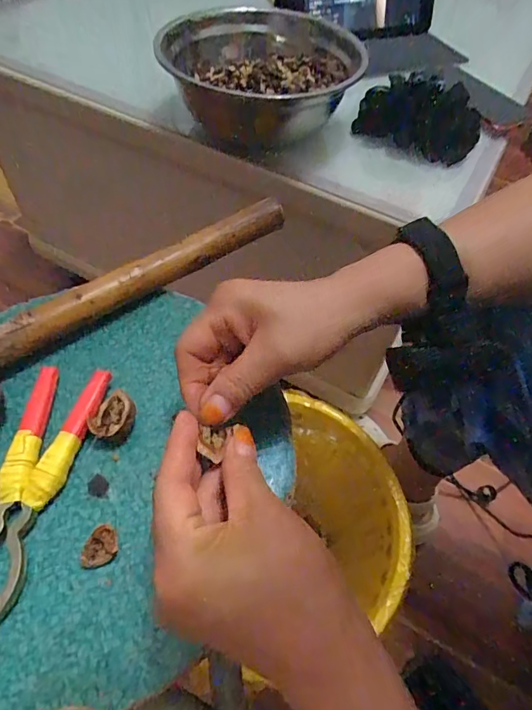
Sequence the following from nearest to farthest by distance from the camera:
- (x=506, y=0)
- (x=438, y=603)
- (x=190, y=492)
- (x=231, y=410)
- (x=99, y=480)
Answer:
(x=190, y=492) < (x=231, y=410) < (x=99, y=480) < (x=438, y=603) < (x=506, y=0)

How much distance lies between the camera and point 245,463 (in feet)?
0.779

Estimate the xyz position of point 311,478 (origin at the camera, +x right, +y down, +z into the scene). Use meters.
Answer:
(0.054, 0.148, 0.536)

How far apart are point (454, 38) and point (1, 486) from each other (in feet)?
3.533

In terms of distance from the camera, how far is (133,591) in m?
0.249

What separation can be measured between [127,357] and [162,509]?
161 millimetres

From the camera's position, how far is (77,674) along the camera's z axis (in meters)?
0.227

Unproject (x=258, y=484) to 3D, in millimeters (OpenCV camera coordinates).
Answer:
(-4, 66, 228)

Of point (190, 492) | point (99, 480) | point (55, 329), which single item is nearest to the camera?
point (190, 492)

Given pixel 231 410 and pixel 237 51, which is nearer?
pixel 231 410

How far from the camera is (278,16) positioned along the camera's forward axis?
1.667 feet

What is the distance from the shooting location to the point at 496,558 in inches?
27.66

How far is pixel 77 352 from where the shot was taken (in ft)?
1.106

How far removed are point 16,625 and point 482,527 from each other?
0.703m

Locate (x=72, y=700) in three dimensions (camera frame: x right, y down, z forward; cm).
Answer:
(-9.5, 16.9, 22.0)

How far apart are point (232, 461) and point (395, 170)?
1.296 ft

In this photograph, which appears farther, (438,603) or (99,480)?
(438,603)

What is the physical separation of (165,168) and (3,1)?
3.895 ft

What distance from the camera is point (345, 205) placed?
46.6cm

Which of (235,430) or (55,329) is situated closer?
(235,430)

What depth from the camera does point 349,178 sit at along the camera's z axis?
47.4 cm

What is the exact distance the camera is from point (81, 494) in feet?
0.913

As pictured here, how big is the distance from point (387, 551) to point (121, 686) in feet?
1.061
